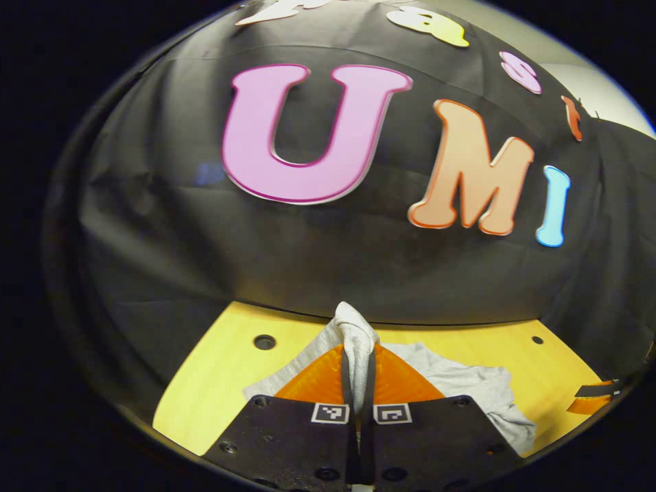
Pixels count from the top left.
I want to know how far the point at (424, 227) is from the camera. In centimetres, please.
Roughly 42.2 centimetres
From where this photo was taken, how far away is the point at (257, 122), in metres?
Roughly 0.321 metres
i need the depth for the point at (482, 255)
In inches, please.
Roughly 17.8 inches
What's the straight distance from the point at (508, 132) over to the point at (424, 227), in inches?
Roughly 14.5 inches
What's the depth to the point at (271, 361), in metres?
Roughly 0.373 metres
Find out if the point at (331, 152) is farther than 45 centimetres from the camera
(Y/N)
N
